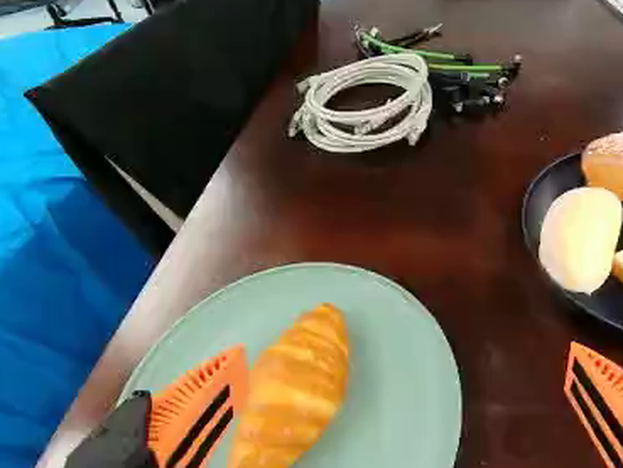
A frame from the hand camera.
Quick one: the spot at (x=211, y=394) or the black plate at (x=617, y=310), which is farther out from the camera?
The black plate at (x=617, y=310)
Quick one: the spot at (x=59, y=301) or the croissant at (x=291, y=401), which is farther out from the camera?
The spot at (x=59, y=301)
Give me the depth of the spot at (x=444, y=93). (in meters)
0.547m
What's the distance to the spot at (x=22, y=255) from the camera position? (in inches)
36.2in
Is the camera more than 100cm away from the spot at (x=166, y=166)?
No
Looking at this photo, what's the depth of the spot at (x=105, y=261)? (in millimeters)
1047mm
